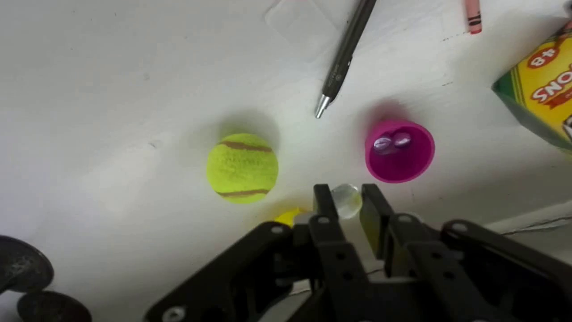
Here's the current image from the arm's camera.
[request] If the tennis ball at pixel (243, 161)'s image x-coordinate (increasing rightward) were mistakenly reported using the pink crayon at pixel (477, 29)'s, would the value be too large or too small?
[reply] Too large
[request] If you kept only the pixel columns with index below width / 2, would the pink crayon still be visible?
[reply] No
